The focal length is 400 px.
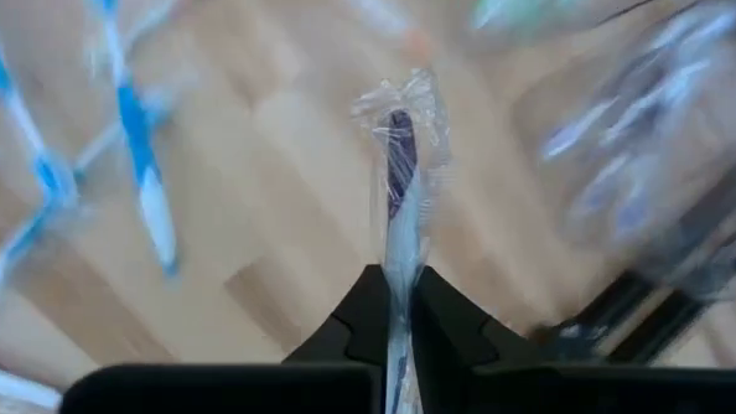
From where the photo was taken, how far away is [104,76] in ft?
0.754

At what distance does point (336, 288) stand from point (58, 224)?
17.3 cm

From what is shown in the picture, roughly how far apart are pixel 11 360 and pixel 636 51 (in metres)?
0.489

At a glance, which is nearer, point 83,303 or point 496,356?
point 496,356

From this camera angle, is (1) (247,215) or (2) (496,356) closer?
(2) (496,356)

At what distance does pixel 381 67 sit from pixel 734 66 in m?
0.308

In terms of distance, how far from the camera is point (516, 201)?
31.8 cm

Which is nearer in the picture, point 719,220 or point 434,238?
point 434,238

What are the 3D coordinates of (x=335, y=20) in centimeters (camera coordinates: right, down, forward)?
(-2.2, -12.2, 26.5)

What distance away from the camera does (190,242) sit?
0.829 ft

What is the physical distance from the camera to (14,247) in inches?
8.80

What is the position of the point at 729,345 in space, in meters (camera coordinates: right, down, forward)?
(0.347, 0.133, 0.389)

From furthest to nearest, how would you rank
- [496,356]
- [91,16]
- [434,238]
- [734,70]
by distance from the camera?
1. [734,70]
2. [434,238]
3. [91,16]
4. [496,356]

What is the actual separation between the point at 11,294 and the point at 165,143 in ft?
0.404

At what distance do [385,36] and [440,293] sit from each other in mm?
231

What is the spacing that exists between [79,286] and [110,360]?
0.050 m

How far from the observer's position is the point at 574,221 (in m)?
0.334

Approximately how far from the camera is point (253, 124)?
0.257m

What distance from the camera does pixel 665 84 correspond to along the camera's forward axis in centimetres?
32.7

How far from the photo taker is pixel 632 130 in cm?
33.6

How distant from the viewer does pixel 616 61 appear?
1.071ft

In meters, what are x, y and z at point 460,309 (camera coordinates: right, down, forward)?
(0.018, 0.020, 0.078)

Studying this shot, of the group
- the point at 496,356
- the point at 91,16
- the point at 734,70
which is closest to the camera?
the point at 496,356
